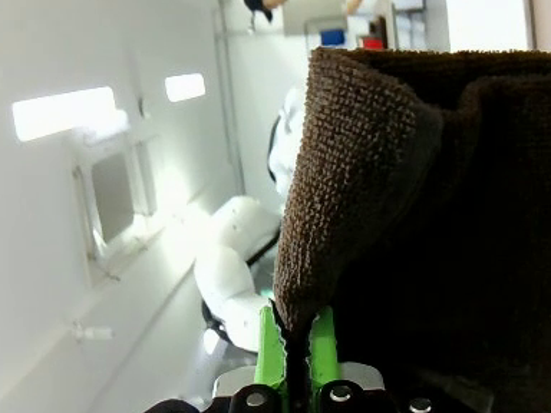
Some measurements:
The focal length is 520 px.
- pixel (111,26) depth from viewpoint (metres): 3.27
- more remote of pixel (65,62) and pixel (114,5): pixel (114,5)
- 3D distance between pixel (106,38) and pixel (114,5) (metres): 0.30
- closest between pixel (181,131) and pixel (121,407): pixel (121,407)
- distance between pixel (65,62) and pixel (111,26) (metres): 0.66
